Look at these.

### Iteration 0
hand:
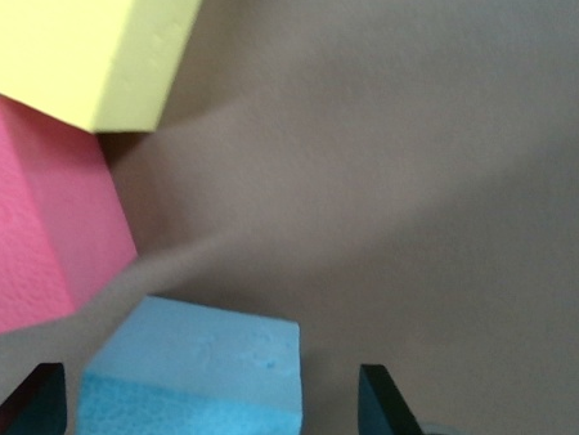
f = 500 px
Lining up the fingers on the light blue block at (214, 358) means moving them 0.002 m right and 0.018 m up.

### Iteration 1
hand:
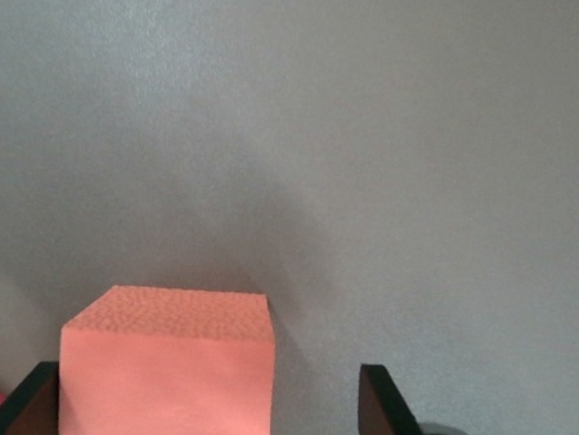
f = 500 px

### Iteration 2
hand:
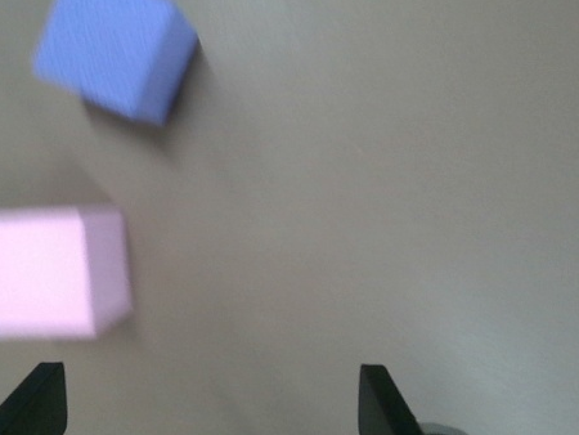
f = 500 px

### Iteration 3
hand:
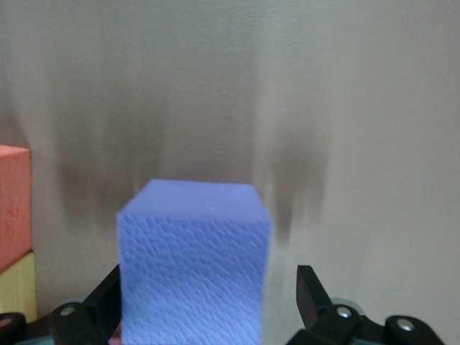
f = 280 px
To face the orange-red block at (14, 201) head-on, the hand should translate 0.107 m left and 0.049 m up.

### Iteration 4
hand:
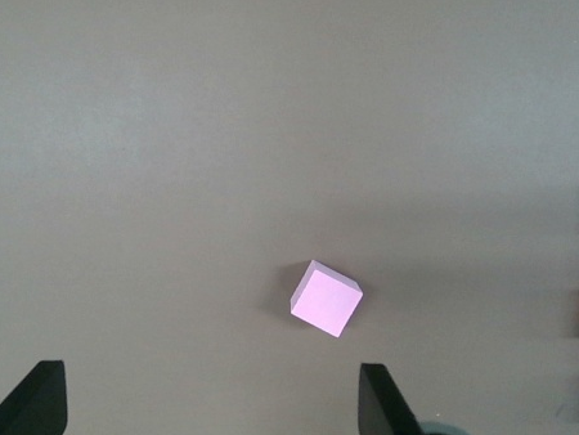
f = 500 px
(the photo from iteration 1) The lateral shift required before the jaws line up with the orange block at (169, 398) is 0.010 m left.
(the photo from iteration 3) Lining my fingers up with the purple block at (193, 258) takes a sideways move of 0.005 m left.
